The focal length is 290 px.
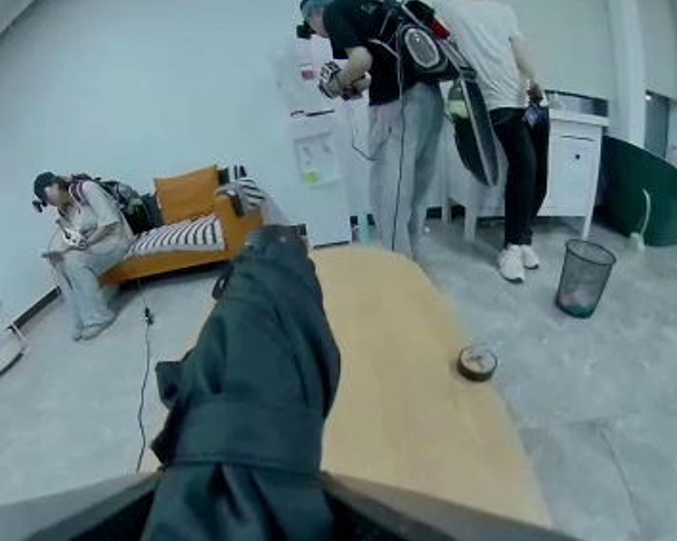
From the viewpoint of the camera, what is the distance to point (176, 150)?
196.1 cm

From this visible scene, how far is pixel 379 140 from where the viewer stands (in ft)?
4.19

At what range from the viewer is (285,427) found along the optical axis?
73mm

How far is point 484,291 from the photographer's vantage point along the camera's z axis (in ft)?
4.66

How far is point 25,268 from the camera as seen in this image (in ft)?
6.10

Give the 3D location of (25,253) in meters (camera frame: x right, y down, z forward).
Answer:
(-3.064, -0.395, 1.888)

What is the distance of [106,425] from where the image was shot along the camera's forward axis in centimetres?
79.9

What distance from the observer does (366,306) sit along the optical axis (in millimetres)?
590

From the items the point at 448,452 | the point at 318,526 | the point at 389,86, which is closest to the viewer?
the point at 318,526

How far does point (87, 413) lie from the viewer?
844 millimetres

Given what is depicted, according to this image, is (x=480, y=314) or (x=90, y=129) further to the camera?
(x=90, y=129)

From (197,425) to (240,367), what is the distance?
0.02 m

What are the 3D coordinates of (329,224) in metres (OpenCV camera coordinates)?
(-0.052, -0.308, 2.016)

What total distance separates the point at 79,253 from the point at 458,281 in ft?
7.27

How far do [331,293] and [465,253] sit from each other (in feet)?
4.51

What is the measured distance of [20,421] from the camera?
0.76 m

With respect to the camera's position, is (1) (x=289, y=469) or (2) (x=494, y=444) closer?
(1) (x=289, y=469)

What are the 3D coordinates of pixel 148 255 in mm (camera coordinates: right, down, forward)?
(-1250, -158, 1693)

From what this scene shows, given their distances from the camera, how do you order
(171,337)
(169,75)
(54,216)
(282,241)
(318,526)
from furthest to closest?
(54,216), (169,75), (171,337), (282,241), (318,526)

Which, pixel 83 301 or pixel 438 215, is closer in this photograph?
pixel 83 301

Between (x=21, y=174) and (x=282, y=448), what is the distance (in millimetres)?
3487

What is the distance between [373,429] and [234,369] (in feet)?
1.07

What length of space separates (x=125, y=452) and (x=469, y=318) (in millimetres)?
1472
